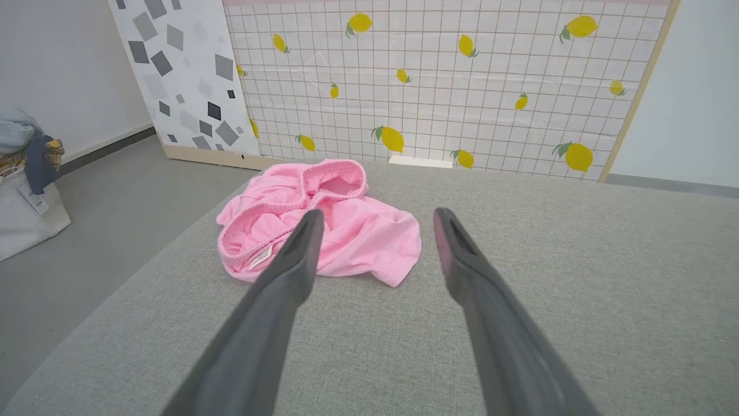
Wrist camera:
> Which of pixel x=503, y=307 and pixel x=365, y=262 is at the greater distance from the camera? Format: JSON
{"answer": "pixel x=365, y=262"}
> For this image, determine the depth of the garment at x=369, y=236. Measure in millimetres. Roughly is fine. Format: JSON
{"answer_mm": 272}
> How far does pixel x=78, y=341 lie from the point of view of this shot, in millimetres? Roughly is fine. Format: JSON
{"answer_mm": 255}
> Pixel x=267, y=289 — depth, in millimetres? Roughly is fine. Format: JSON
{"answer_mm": 72}
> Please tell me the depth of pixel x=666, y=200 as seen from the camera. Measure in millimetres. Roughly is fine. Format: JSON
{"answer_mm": 371}
